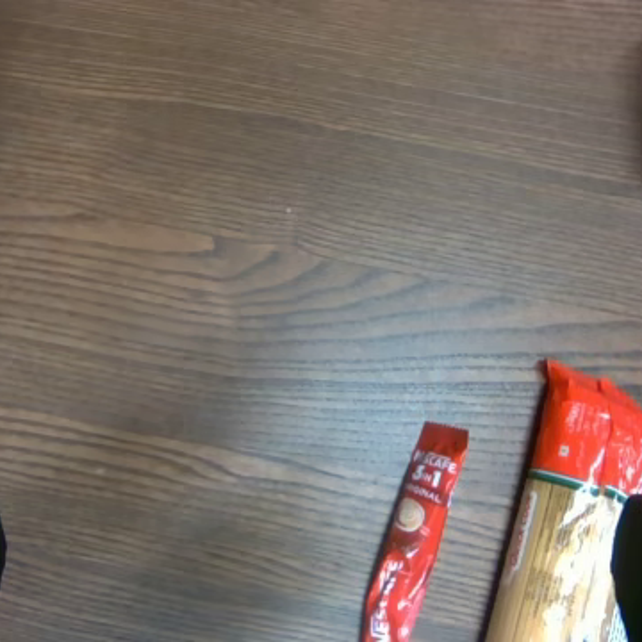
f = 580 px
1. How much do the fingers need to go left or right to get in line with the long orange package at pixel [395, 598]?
0.050m to the right
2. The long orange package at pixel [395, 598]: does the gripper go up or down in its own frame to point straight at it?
down
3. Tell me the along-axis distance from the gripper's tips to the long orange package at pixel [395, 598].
approximately 0.139m
